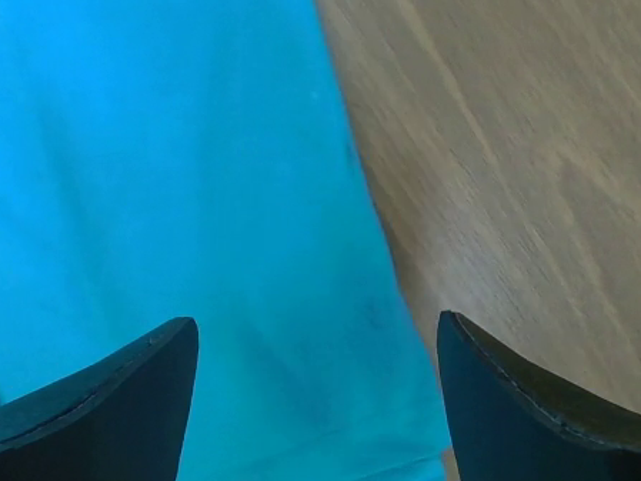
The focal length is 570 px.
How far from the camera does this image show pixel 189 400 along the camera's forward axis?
14.1 centimetres

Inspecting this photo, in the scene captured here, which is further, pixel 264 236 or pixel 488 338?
pixel 264 236

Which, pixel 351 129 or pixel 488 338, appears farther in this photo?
pixel 351 129

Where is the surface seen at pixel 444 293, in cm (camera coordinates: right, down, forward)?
(4.3, 1.8, 19.2)

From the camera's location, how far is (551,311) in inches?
7.56

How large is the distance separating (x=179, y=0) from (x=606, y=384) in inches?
7.58

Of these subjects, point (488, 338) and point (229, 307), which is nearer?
point (488, 338)

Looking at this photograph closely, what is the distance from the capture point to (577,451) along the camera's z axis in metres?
0.062

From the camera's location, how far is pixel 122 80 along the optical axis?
0.591 feet

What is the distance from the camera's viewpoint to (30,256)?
0.190 meters

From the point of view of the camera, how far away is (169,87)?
7.09 inches

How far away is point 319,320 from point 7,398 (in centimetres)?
11.4

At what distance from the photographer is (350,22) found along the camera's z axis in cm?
17.8

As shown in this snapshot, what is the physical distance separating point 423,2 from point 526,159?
0.196 feet

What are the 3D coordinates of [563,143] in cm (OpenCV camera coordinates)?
(8.0, -3.2, 18.3)

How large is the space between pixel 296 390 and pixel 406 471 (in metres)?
0.051

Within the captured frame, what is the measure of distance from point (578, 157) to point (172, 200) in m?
0.134

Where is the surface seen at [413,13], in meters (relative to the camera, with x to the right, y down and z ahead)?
(0.029, -0.071, 0.178)

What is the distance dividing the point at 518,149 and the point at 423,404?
9.3 centimetres

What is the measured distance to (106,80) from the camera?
180 mm

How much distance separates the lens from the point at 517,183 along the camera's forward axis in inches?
7.29
